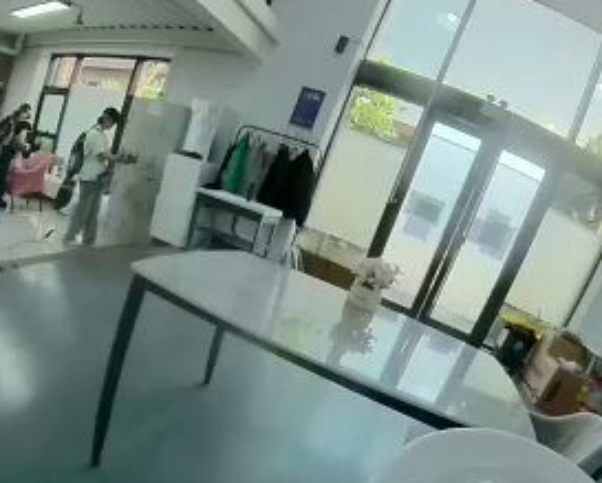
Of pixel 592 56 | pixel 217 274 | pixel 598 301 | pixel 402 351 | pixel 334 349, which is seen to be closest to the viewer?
pixel 334 349

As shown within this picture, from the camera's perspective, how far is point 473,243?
138.82 inches

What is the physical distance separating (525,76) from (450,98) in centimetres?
94.3

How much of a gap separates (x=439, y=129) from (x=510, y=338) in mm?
2529

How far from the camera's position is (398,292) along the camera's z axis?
3.796 m

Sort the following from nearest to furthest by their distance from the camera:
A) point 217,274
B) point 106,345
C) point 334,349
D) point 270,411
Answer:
point 334,349
point 217,274
point 270,411
point 106,345

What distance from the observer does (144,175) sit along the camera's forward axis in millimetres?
4010

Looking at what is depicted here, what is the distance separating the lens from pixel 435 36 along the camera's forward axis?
3605mm

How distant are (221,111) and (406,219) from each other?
2.424m

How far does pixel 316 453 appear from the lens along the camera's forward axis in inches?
48.05

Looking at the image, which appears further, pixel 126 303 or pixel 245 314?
pixel 126 303

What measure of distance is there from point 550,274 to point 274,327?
3.818 meters

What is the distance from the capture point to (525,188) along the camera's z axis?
10.949 feet

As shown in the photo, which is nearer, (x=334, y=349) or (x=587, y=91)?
(x=334, y=349)

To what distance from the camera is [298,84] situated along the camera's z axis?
378.8 centimetres

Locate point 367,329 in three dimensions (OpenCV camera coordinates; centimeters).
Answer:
(19.2, 25.6, 94.0)

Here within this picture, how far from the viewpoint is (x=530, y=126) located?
10.744ft

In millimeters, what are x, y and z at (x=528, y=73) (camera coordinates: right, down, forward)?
(2470, -2101, 3279)

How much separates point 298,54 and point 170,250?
2613 millimetres

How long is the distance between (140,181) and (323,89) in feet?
7.676

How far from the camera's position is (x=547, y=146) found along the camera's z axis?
3.216 meters

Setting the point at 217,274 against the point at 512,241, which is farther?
the point at 512,241

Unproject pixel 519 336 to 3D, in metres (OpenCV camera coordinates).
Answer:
(2.387, 0.954, 3.040)
